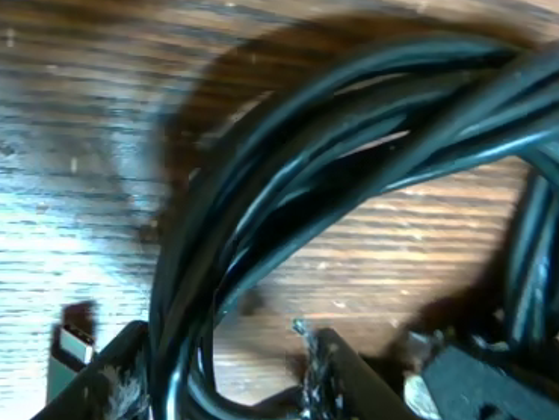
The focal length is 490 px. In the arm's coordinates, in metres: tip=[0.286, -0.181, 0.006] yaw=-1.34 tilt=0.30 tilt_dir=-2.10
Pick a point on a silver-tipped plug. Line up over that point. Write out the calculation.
Silver-tipped plug: at (76, 340)
Where the gripper would land: (232, 340)
Gap right in the image ≈ -0.033 m
Gap up in the image ≈ -0.013 m
Image right, in the arm's axes = (cos(yaw), sin(yaw)) = (cos(-1.34), sin(-1.34)) = (0.229, -0.973)
Image up, in the arm's axes = (-sin(yaw), cos(yaw)) = (0.973, 0.229)
Move = gap right · image right + gap up · image up = -0.033 · (0.229, -0.973) + (-0.013) · (0.973, 0.229) = (-0.020, 0.029) m
Goal = tip + move = (0.286, -0.181) + (-0.020, 0.029) = (0.266, -0.152) m
Distance to move = √((-0.020)² + 0.029²) = 0.035 m
Lined up to begin with (within 0.02 m)? 0.035 ≥ 0.02, so no
